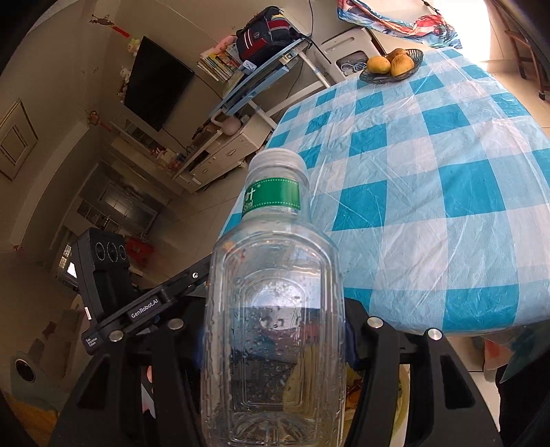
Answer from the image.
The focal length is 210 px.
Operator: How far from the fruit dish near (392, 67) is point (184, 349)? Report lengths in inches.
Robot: 17.7 inches
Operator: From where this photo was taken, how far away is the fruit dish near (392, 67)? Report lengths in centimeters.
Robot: 24.6 centimeters
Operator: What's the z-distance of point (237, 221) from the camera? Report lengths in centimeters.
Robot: 36.2 centimeters
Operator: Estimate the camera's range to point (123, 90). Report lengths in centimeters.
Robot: 165.0 centimeters
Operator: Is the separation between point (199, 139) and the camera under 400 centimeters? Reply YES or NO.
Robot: YES
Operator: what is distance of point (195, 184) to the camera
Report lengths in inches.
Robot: 103.0 inches
